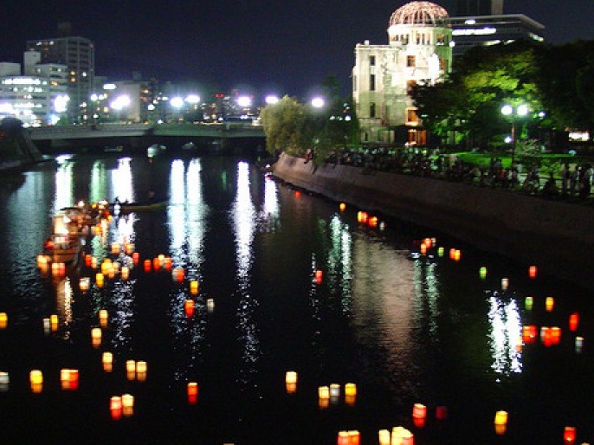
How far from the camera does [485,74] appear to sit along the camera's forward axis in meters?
73.0

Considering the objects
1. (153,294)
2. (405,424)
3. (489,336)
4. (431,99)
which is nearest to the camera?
(405,424)

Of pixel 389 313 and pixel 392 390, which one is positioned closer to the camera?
pixel 392 390

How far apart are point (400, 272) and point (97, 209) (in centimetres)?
2415

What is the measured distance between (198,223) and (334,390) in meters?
33.8

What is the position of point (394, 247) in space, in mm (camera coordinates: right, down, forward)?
(4875, 1242, 44912)

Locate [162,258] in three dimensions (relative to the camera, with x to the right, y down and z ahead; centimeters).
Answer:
(-601, 160, 3950)

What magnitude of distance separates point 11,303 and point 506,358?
16.8 meters

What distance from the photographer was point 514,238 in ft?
134

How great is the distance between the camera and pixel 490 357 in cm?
2463

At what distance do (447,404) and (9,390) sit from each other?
10.4 metres

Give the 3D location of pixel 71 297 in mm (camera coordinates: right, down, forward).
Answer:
(-8095, 2686, 31552)

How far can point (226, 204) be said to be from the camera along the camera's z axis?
65696mm

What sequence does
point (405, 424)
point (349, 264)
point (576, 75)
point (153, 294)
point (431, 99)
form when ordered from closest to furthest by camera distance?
point (405, 424) → point (153, 294) → point (349, 264) → point (576, 75) → point (431, 99)

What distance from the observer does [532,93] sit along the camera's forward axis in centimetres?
7071

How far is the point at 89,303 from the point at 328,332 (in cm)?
888

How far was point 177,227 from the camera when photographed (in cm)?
5216

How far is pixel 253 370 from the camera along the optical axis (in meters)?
23.0

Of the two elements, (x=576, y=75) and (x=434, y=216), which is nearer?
(x=434, y=216)

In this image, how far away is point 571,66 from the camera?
61.6 metres

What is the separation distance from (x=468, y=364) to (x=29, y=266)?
21612 millimetres

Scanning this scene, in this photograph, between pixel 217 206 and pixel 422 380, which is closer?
pixel 422 380

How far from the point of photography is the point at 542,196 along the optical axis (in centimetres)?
4025
